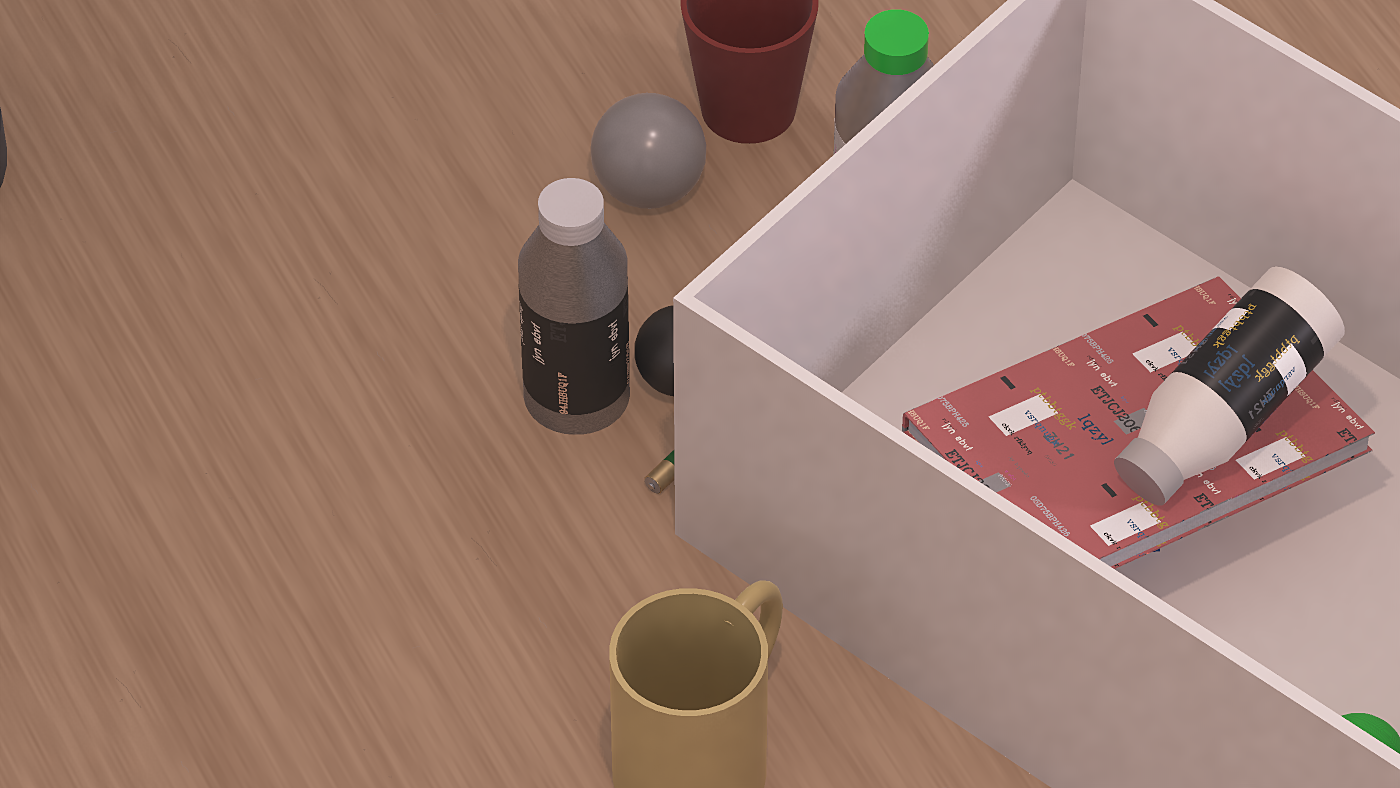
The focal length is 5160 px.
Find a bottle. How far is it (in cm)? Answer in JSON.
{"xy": [574, 313], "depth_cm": 237.9}
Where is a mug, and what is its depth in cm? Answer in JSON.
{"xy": [693, 689], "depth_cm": 232.8}
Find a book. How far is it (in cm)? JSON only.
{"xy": [1099, 406], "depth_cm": 237.7}
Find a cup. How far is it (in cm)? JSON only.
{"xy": [749, 63], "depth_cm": 250.7}
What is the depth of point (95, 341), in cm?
248.5
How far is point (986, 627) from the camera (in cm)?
227.0
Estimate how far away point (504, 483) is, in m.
2.429
